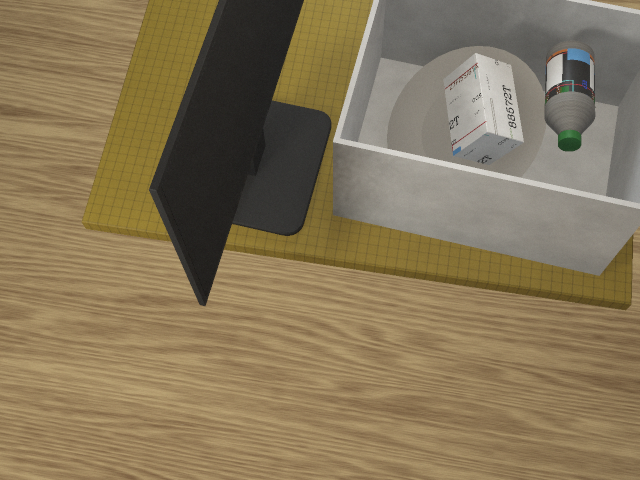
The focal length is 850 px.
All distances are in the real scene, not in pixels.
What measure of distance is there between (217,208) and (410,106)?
0.39 m

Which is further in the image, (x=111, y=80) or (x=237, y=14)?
(x=111, y=80)

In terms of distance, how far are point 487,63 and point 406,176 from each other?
0.672 ft

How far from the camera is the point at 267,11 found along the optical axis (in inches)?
42.90

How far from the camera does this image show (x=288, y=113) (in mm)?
1345

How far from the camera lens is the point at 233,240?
127.1 centimetres

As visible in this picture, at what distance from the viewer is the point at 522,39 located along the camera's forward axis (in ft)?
4.14

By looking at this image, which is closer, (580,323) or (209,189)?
(209,189)

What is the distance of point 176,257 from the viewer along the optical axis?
6.595 feet

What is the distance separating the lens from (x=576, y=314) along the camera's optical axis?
194.1cm

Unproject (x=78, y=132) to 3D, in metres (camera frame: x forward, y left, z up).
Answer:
(2.148, 0.608, 0.271)

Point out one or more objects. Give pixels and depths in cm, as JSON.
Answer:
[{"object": "bottle", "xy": [570, 92], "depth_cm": 113.1}, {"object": "box", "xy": [482, 110], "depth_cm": 113.4}]

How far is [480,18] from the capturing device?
4.082 feet

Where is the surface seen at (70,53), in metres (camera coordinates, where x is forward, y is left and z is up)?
(2.243, 0.656, 0.491)

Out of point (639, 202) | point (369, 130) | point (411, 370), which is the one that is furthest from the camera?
point (411, 370)

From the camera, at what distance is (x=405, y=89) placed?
130.6cm

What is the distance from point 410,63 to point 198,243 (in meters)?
0.56

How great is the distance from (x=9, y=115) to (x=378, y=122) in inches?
47.89
